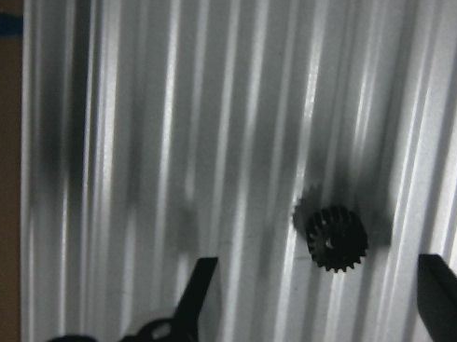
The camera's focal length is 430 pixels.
Would a ruler show the gear as wider than 1 centimeter?
1. No
2. Yes
2
Straight-line distance, the gear near (336, 235) to the ribbed silver metal tray near (234, 53)?
1. 7.3 centimeters
2. 3.5 centimeters
1
Depth reading at the gear?
1. 70.7 centimeters
2. 152.0 centimeters
3. 32.9 centimeters
4. 15.3 centimeters
4
Please report the distance between the lens and the ribbed silver metal tray.
1. 115.9 centimeters
2. 59.0 centimeters
3. 30.0 centimeters
4. 15.3 centimeters
4
